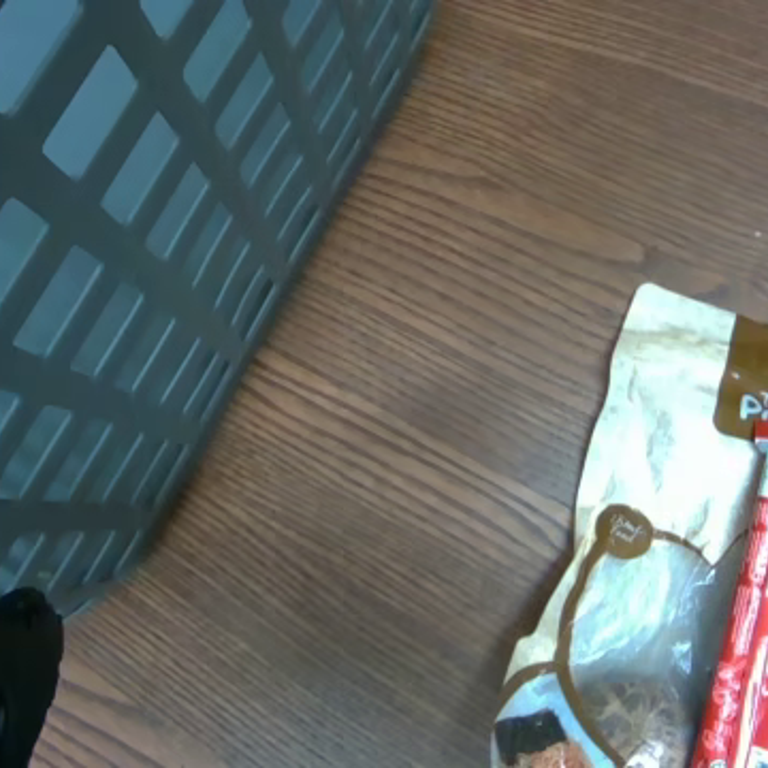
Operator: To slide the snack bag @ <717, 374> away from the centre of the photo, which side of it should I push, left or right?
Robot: left
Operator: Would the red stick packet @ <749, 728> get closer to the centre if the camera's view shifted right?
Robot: yes
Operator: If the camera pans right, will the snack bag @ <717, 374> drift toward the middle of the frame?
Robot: yes
